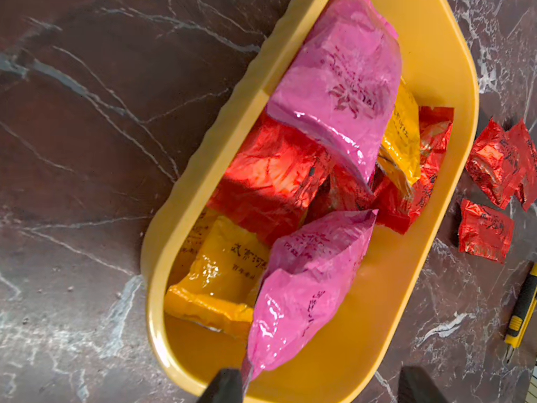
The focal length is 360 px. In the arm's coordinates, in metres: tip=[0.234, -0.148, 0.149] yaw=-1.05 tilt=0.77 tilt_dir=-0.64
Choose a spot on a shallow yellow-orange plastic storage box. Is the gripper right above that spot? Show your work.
Shallow yellow-orange plastic storage box: at (307, 390)
Where the gripper would land: (181, 267)
Gap right in the image ≈ 0.060 m
Gap up in the image ≈ -0.083 m
Image right, in the arm's axes = (cos(yaw), sin(yaw)) = (cos(-1.05), sin(-1.05)) = (0.498, -0.867)
Image up, in the arm's axes = (-sin(yaw), cos(yaw)) = (0.867, 0.498)
Move = gap right × image right + gap up × image up = 0.060 × (0.498, -0.867) + (-0.083) × (0.867, 0.498) = (-0.042, -0.093) m
New position = tip + move = (0.234, -0.148) + (-0.042, -0.093) = (0.192, -0.241) m
Distance to move = √((-0.042)² + (-0.093)²) = 0.102 m
Lined up (within 0.02 m)? 0.102 ≥ 0.02, so no
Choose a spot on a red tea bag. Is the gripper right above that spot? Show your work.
Red tea bag: at (487, 227)
Where the gripper would land: (181, 267)
Gap right in the image ≈ 0.340 m
Gap up in the image ≈ -0.056 m (measured parallel to the ground, though from here the point appears above the landing spot)
Image right, in the arm's axes = (cos(yaw), sin(yaw)) = (cos(-1.05), sin(-1.05)) = (0.498, -0.867)
Image up, in the arm's axes = (-sin(yaw), cos(yaw)) = (0.867, 0.498)
Move = gap right × image right + gap up × image up = 0.340 × (0.498, -0.867) + (-0.056) × (0.867, 0.498) = (0.121, -0.323) m
New position = tip + move = (0.234, -0.148) + (0.121, -0.323) = (0.355, -0.471) m
Distance to move = √(0.121² + (-0.323)²) = 0.345 m
Lined up (within 0.02 m)? 0.345 ≥ 0.02, so no
